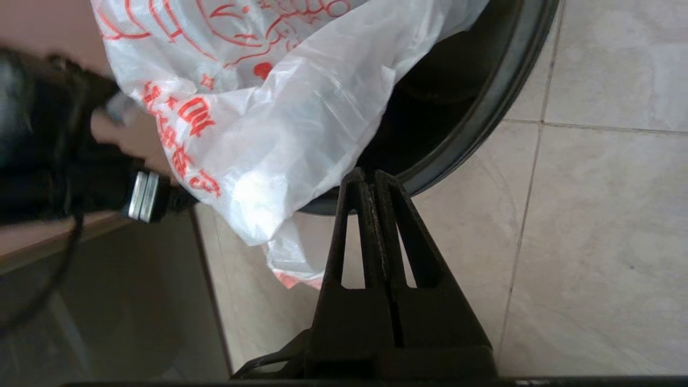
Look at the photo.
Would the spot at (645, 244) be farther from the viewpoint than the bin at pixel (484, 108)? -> yes
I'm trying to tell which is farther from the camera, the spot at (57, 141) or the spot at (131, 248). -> The spot at (131, 248) is the more distant one.
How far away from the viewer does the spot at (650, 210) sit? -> It's 0.335 metres away.
